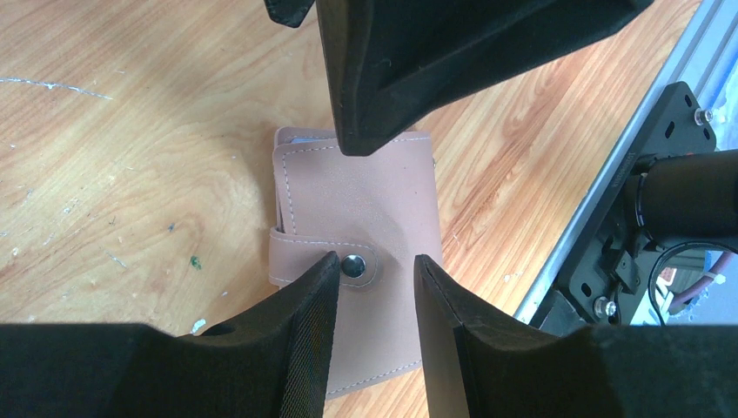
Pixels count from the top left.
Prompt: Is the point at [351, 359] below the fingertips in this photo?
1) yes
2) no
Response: 1

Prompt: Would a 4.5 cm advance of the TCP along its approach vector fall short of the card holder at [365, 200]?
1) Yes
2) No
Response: 2

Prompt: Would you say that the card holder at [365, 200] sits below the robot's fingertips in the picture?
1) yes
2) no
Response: 2

